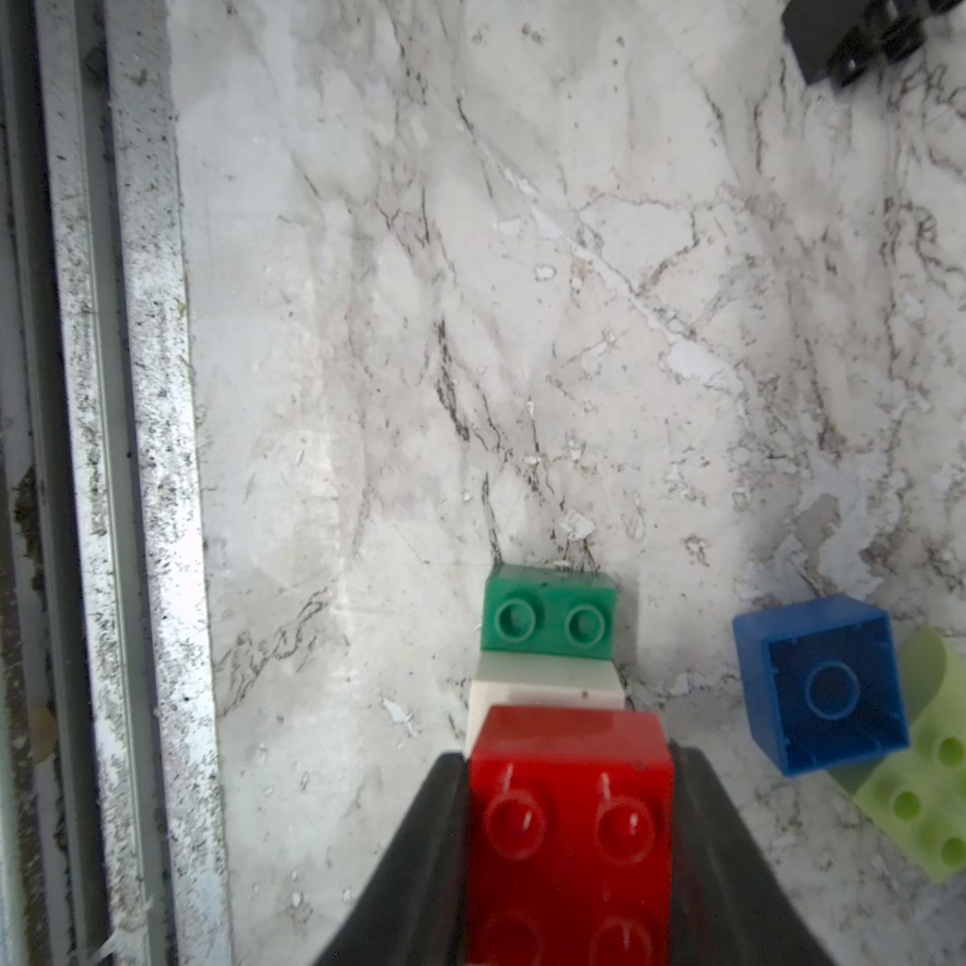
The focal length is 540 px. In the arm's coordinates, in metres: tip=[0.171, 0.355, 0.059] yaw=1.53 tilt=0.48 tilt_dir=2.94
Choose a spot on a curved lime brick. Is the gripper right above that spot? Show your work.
Curved lime brick: pixel (939, 790)
Spot straight below the gripper: (558, 788)
Gap right in the image ~ 0.097 m
Gap up in the image ~ -0.020 m
Image right, in the arm's axes = (cos(yaw), sin(yaw)) = (cos(1.53), sin(1.53)) = (0.041, 0.999)
Image up, in the arm's axes = (-sin(yaw), cos(yaw)) = (-0.999, 0.041)
Move = gap right * image right + gap up * image up = 0.097 * (0.041, 0.999) + (-0.020) * (-0.999, 0.041) = (0.024, 0.096) m
Target = tip + move = (0.171, 0.355) + (0.024, 0.096) = (0.195, 0.451) m
Distance to move = sqrt(0.024**2 + 0.096**2) = 0.099 m
Lined up (within 0.02 m)? 0.099 >= 0.02, so no
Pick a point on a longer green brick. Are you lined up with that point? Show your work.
Longer green brick: pixel (547, 608)
Spot straight below the gripper: (558, 788)
Gap right in the image ~ 0.000 m
Gap up in the image ~ 0.022 m
Image right, in the arm's axes = (cos(yaw), sin(yaw)) = (cos(1.53), sin(1.53)) = (0.041, 0.999)
Image up, in the arm's axes = (-sin(yaw), cos(yaw)) = (-0.999, 0.041)
Move = gap right * image right + gap up * image up = 0.000 * (0.041, 0.999) + 0.022 * (-0.999, 0.041) = (-0.022, 0.001) m
Target = tip + move = (0.171, 0.355) + (-0.022, 0.001) = (0.149, 0.356) m
Distance to move = sqrt((-0.022)**2 + 0.001**2) = 0.022 m
Lined up (within 0.02 m)? 0.022 >= 0.02, so no
